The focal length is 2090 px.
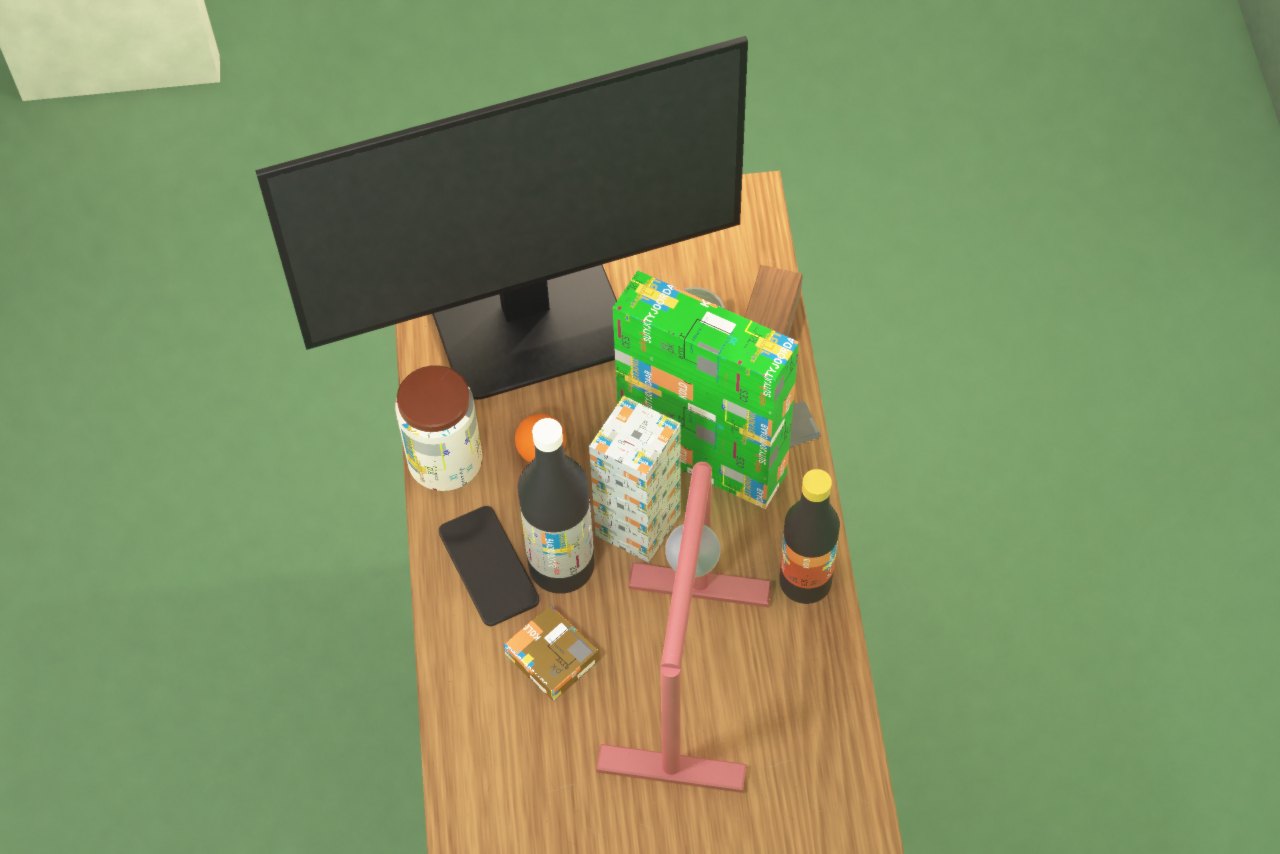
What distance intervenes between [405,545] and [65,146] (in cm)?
99.6

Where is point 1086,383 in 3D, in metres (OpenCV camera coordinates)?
(0.707, -0.069, 3.317)

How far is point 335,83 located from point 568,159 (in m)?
1.445

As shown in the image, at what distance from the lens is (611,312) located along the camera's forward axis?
8.415ft

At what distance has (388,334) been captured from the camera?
3385mm

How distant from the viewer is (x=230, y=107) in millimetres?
3629

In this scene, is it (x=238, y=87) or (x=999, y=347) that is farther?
(x=238, y=87)

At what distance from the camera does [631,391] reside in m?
2.368

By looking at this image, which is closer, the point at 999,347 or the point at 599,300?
the point at 599,300

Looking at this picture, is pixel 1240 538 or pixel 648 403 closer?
pixel 648 403

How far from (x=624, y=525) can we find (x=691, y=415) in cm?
14.5

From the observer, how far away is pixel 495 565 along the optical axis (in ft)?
7.852

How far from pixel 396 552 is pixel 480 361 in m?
0.727

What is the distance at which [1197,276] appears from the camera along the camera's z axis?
3417mm

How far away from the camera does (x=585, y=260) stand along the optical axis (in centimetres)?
248.7

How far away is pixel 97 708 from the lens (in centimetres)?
306.1

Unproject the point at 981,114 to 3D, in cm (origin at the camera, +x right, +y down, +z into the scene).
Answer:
(58.6, -53.6, 359.5)
